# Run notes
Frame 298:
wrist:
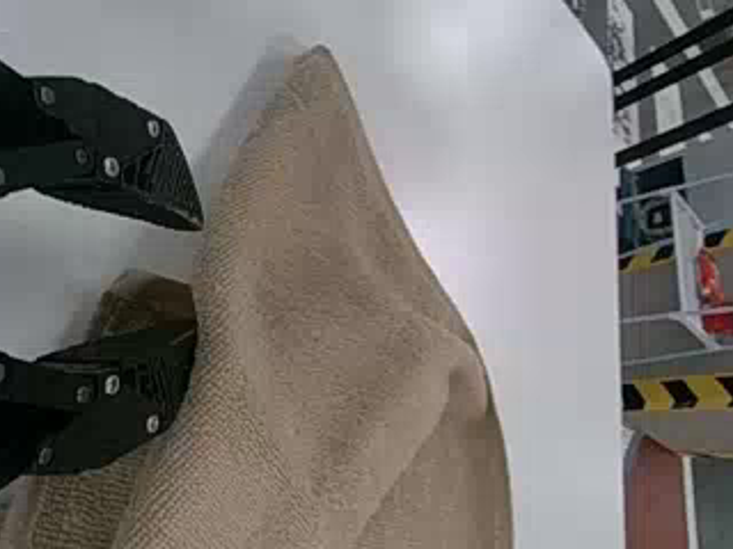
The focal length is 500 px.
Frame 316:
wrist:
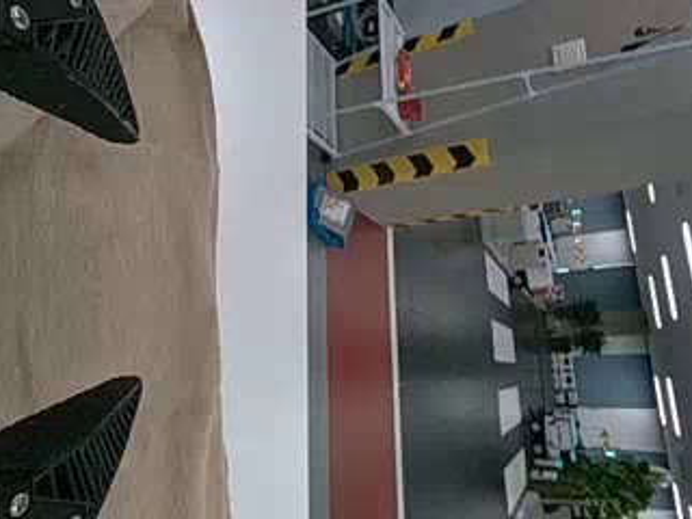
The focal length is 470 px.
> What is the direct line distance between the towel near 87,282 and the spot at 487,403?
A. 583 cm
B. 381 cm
A
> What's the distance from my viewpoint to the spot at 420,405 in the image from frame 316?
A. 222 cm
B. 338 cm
B
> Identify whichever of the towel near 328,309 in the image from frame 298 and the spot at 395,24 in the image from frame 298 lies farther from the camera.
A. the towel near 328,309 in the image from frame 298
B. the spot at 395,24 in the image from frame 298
B
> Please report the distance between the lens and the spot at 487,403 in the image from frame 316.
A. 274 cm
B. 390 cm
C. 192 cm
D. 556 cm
D
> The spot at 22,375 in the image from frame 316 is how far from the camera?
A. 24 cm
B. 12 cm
A
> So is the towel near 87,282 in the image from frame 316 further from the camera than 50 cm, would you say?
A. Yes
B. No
B
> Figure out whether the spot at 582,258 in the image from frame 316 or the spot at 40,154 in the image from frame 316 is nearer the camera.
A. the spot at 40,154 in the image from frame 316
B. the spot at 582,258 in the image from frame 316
A
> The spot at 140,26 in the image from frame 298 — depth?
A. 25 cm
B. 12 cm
A
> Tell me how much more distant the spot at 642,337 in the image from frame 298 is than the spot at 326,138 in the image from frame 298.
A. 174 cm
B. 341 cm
A
